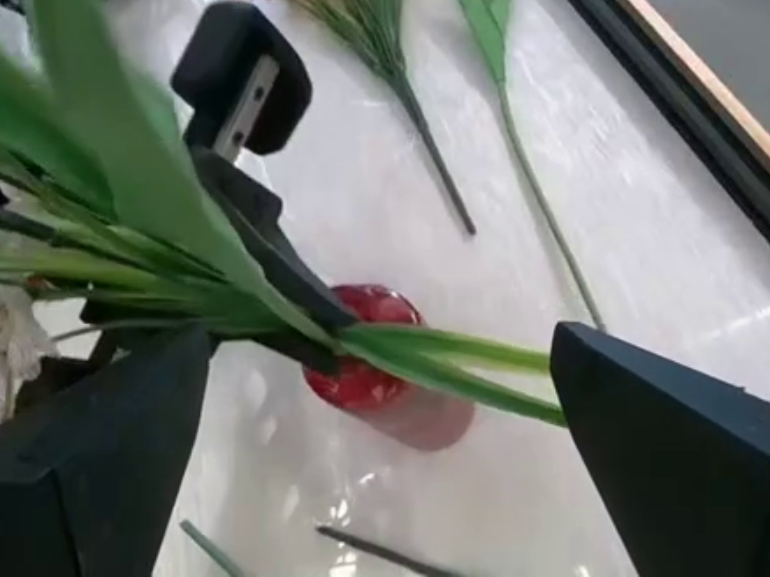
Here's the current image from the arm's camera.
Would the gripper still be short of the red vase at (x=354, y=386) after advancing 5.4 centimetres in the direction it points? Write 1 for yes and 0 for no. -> 1
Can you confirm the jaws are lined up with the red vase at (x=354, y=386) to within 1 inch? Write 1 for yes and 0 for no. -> 0
